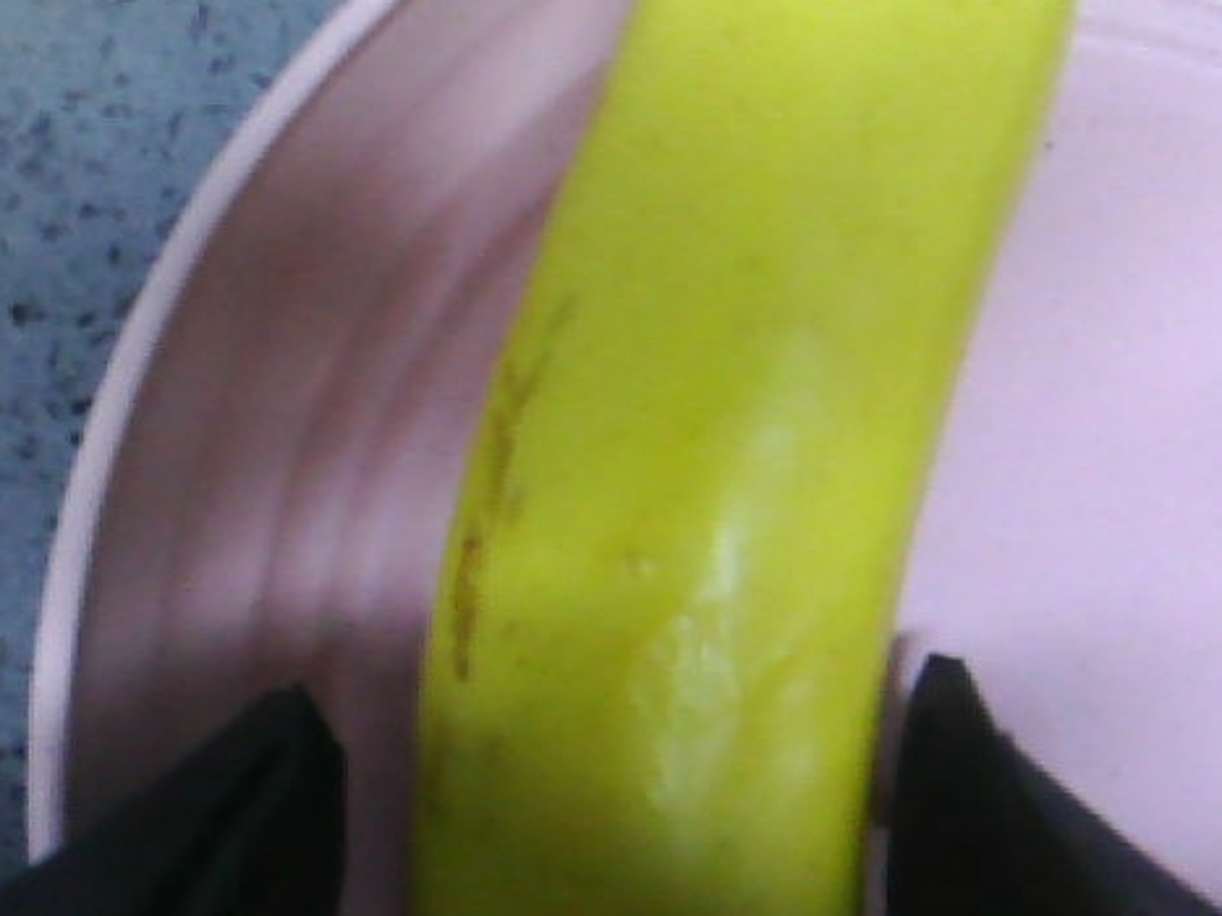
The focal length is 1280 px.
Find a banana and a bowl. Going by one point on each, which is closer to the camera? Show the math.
Banana: at (726, 372), depth ~ 9.5 cm
Bowl: at (1202, 543), depth ~ 14.4 cm
Compare the depths: 9.5 < 14.4
Closer to the camera: banana
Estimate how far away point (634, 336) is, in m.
0.096
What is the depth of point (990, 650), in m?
0.141
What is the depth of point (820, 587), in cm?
9.6
